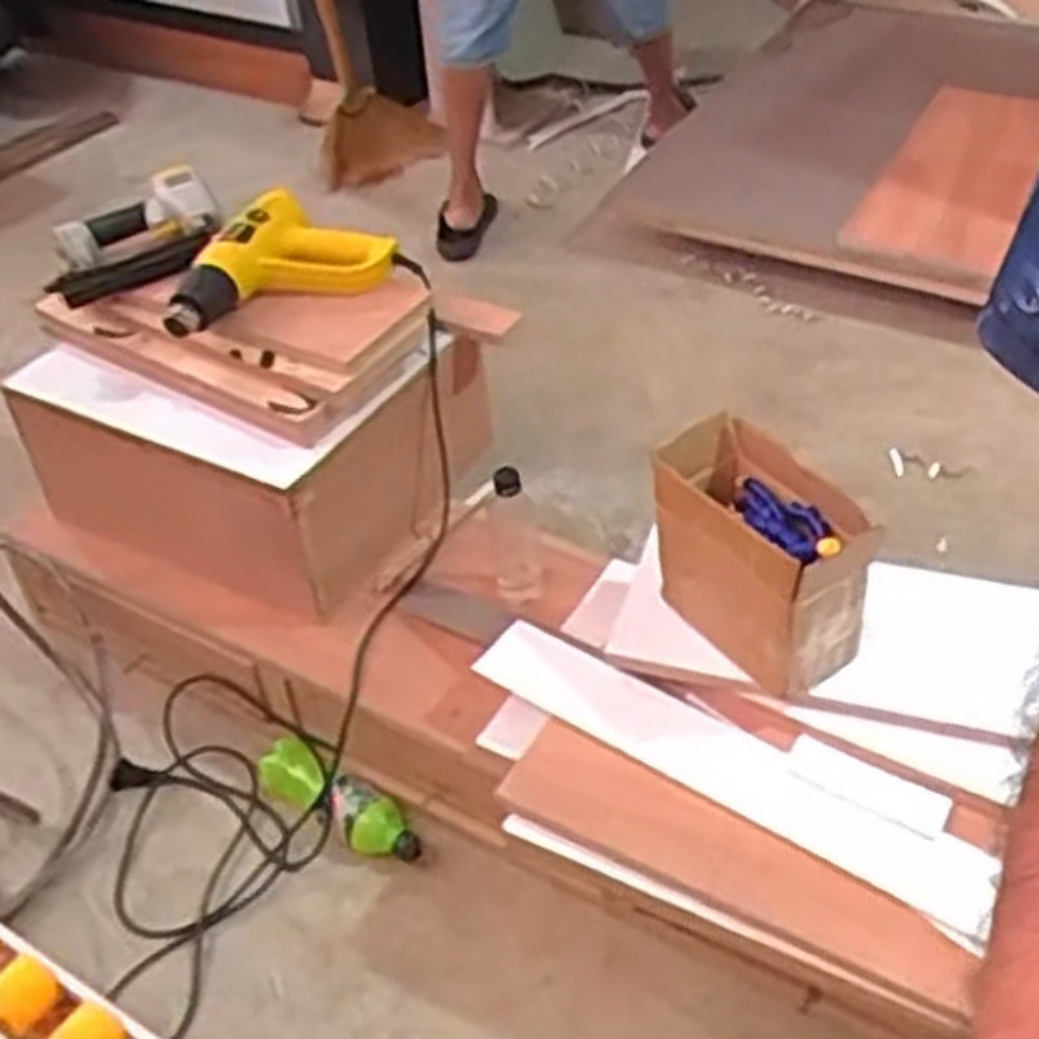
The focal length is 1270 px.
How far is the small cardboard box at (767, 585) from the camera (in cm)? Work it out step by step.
Edges: (653, 456), (860, 641)
Actual size ≈ 28.8 cm
Apparent size = √((860 − 653)² + (641 − 456)²) = 278 px
Distance from the camera = focal length × actual size ÷ apparent size = 1270 × 28.8 ÷ 278 = 131.6 cm
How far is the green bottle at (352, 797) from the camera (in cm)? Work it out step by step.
Edges: (264, 754), (420, 856)
Actual size ≈ 22.2 cm
Apparent size = √((420 − 264)² + (856 − 754)²) = 186 px
Distance from the camera = focal length × actual size ÷ apparent size = 1270 × 22.2 ÷ 186 = 151.6 cm
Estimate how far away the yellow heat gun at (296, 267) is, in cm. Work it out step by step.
Edges: (167, 303), (398, 245)
Actual size ≈ 29.2 cm
Apparent size = √((398 − 167)² + (303 − 245)²) = 238 px
Distance from the camera = focal length × actual size ÷ apparent size = 1270 × 29.2 ÷ 238 = 155.8 cm
